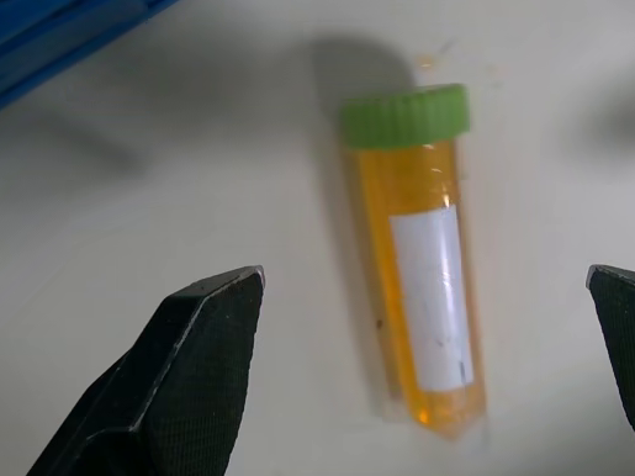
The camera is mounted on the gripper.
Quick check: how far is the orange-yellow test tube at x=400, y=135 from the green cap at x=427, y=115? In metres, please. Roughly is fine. From the orange-yellow test tube at x=400, y=135 to the green cap at x=427, y=115 it is 0.01 metres.
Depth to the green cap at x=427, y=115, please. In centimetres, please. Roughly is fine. Looking through the camera, the green cap at x=427, y=115 is about 13 centimetres away.
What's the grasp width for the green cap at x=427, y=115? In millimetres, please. The real width of the green cap at x=427, y=115 is roughly 14 millimetres.
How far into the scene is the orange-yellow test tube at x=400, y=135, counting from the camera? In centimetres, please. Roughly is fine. The orange-yellow test tube at x=400, y=135 is at a depth of 13 centimetres.
